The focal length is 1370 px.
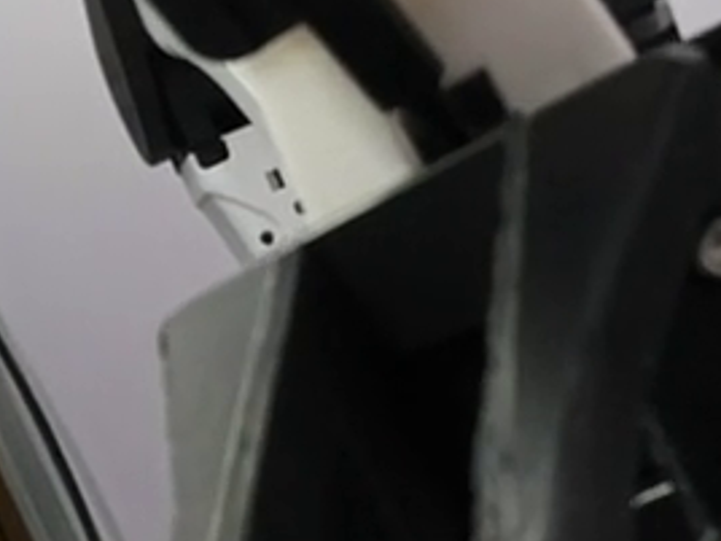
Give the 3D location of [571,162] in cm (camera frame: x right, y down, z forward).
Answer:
(2.1, -1.1, 13.9)

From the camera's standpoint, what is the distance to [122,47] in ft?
1.655

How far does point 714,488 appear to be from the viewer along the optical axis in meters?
0.145

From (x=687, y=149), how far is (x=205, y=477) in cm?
5.8

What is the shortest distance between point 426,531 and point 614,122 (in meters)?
0.053

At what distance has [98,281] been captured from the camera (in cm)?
78.9

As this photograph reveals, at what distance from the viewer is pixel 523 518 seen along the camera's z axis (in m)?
0.101

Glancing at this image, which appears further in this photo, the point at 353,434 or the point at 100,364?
the point at 100,364

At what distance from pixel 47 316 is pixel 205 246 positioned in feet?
0.349

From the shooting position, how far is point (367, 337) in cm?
16.8

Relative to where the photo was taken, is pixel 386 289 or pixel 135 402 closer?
pixel 386 289

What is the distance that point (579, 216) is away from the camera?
13.0 centimetres

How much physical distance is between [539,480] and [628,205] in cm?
3.4

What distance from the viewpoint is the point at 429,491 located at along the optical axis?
166mm

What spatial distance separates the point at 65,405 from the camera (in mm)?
805

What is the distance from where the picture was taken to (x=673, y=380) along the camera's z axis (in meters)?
0.144

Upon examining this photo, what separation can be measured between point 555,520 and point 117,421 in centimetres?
72.6

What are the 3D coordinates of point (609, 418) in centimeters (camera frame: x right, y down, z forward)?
(2.0, 1.2, 11.0)

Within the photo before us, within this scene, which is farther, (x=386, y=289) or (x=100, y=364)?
(x=100, y=364)

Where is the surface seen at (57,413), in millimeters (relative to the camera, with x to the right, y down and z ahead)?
(-181, 84, 807)

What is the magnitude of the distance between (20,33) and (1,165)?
0.077m
